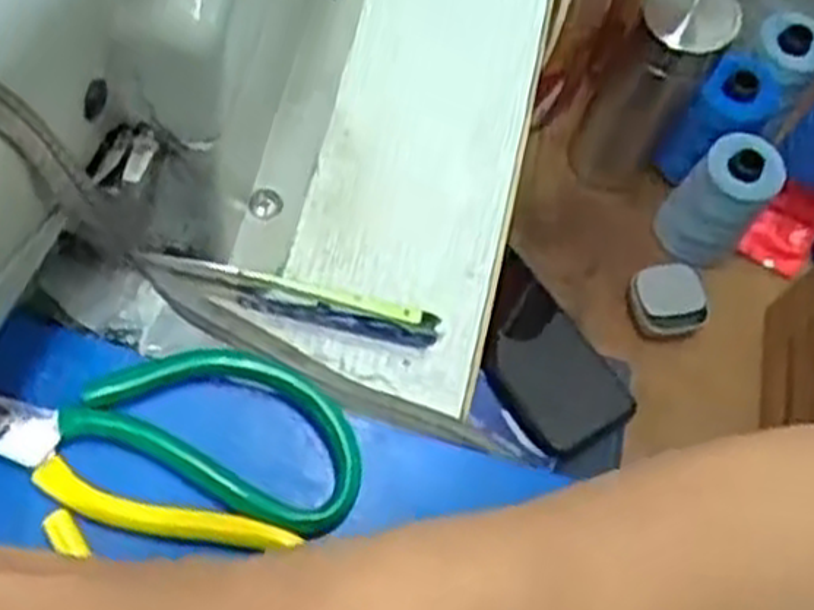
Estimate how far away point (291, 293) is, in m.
0.415
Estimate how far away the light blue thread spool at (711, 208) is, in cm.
83.0
